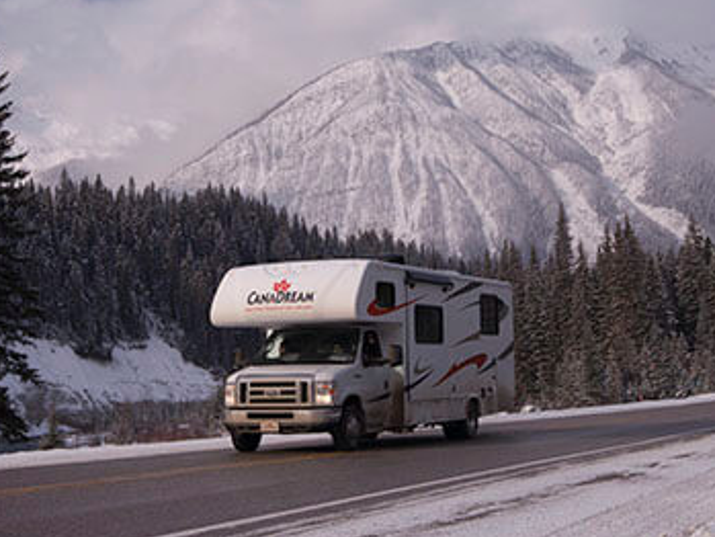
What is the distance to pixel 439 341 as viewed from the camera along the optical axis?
1973 cm

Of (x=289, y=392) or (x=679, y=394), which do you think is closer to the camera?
(x=289, y=392)

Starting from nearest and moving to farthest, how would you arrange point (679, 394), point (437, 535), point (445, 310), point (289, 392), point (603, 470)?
point (437, 535) → point (603, 470) → point (289, 392) → point (445, 310) → point (679, 394)

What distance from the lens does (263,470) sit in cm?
1402

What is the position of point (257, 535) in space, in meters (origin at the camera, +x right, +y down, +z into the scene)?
(-0.87, 2.32, 8.60)

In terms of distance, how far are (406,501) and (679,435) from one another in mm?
11870

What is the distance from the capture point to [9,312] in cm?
3159

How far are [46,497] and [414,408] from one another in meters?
8.93

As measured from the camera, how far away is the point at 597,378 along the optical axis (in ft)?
216

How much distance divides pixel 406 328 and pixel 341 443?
276cm

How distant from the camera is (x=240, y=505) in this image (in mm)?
10450

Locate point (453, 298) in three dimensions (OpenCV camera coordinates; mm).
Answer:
(2036, 617, 20521)

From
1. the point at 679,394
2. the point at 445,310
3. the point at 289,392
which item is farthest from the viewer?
the point at 679,394

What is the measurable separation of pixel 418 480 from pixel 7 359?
853 inches

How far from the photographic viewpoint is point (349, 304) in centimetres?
1726

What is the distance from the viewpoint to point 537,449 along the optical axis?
17484 millimetres

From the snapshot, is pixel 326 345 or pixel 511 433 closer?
pixel 326 345

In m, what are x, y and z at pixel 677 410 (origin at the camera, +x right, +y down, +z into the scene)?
(11.10, 4.92, 33.94)

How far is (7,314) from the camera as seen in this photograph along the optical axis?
31.5 m

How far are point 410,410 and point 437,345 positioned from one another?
5.31 feet

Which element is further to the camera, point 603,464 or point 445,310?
point 445,310

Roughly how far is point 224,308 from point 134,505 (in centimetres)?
840

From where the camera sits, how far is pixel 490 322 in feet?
72.5
